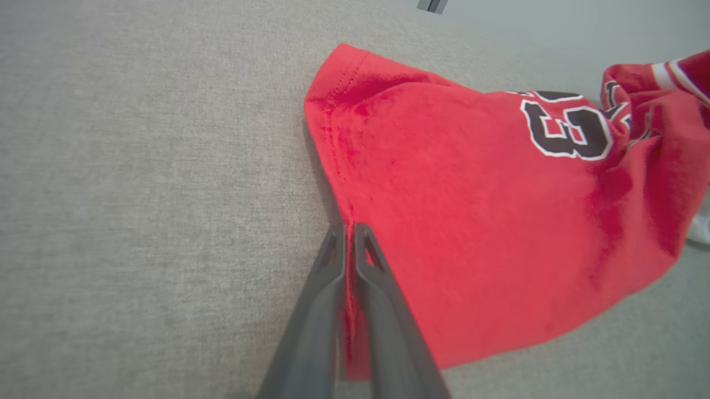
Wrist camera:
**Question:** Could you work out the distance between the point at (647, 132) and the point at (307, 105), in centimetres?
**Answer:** 23.2 centimetres or so.

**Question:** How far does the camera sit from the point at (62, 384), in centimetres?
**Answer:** Approximately 7.5 centimetres.

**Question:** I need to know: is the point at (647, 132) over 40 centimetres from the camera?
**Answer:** No.

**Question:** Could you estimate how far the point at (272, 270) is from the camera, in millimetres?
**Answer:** Estimated at 107 millimetres.

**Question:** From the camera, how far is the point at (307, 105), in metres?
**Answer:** Somewhere near 0.143 metres.

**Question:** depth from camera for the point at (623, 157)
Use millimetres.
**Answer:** 167 millimetres.

